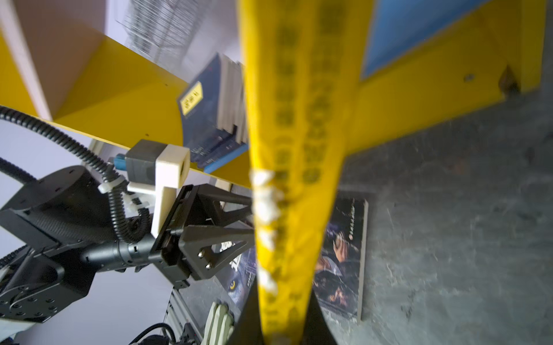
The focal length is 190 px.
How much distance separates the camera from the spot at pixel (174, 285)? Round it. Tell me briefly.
Looks like 0.21 m.
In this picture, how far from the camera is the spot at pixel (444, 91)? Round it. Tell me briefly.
Approximately 0.25 m.
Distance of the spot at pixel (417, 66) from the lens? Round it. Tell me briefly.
It's roughly 0.28 m from the lens.
